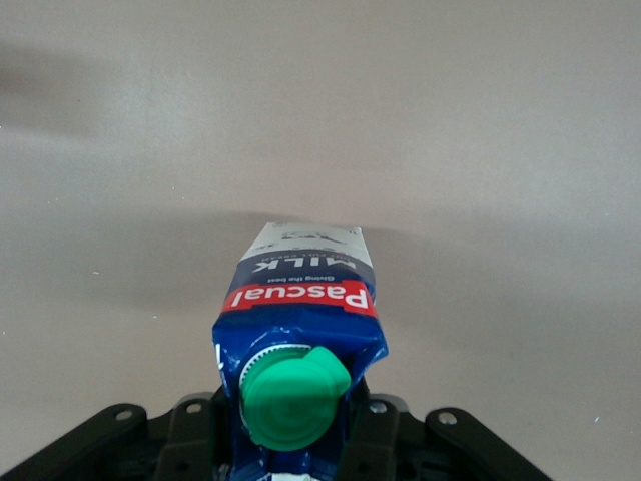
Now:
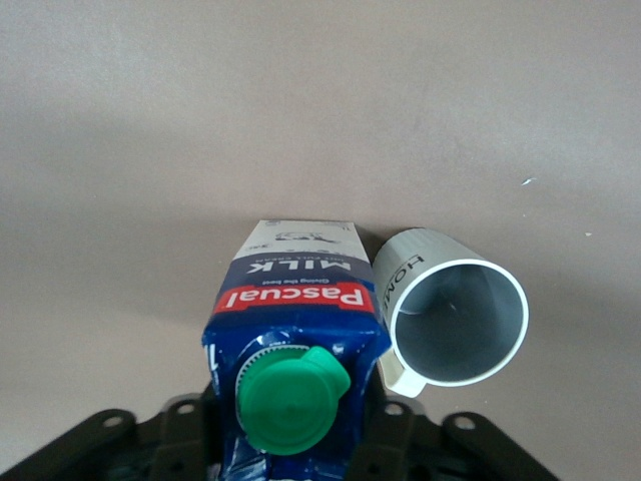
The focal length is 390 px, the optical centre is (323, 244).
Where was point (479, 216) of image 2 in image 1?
[611, 297]
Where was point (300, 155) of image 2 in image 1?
[484, 273]
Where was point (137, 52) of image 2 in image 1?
[372, 221]
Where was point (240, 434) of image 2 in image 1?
on the gripper
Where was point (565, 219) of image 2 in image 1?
out of view
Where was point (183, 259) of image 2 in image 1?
[404, 353]
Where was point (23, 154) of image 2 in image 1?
hidden
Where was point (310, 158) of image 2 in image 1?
[491, 274]
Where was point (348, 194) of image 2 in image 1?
[517, 294]
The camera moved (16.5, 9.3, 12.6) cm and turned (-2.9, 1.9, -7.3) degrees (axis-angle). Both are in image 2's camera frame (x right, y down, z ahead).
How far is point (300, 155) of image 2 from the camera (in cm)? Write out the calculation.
Same point in image 1: (484, 273)
Lens distortion: small
Without the rotation = (484, 273) rotated by (2.9, -1.9, 7.3) degrees = (465, 272)
Shift in x = 465 - 300 = 165 px
Pixels from centre = 465 - 323 = 142 px
Depth = (focal length × move right - pixels from centre × move ahead) / shift = (390 × 16.5 - 142 × 12.6) / 165 = (6435 - 1789.2) / 165 = 4645.8 / 165 = 28.2 cm
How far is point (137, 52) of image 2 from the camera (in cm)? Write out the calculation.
Same point in image 1: (372, 221)
Lens distortion: small
Without the rotation = (372, 221) rotated by (2.9, -1.9, 7.3) degrees = (363, 207)
Shift in x = 363 - 137 = 226 px
Pixels from centre = 363 - 323 = 40 px
Depth = (focal length × move right - pixels from centre × move ahead) / shift = (390 × 16.5 - 40 × 12.6) / 226 = (6435 - 504) / 226 = 5931 / 226 = 26.2 cm
